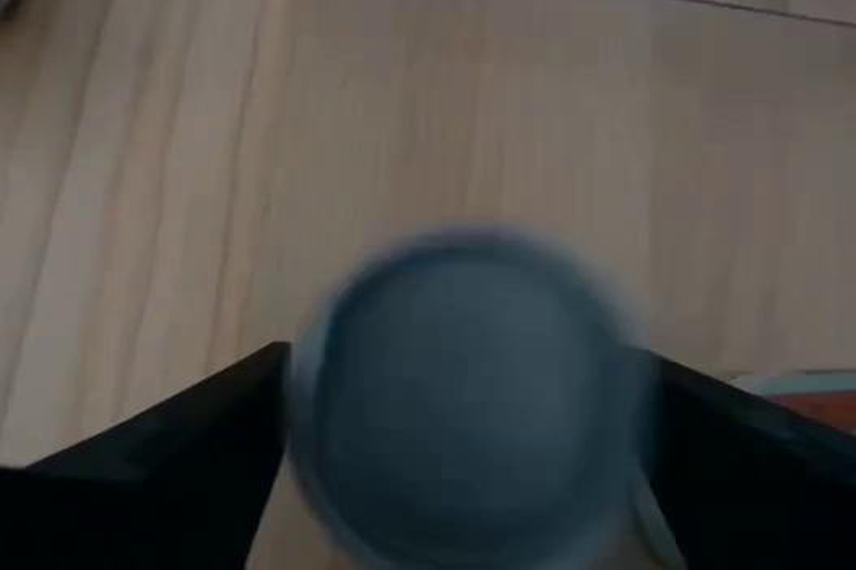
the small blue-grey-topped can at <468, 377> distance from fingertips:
2 millimeters.
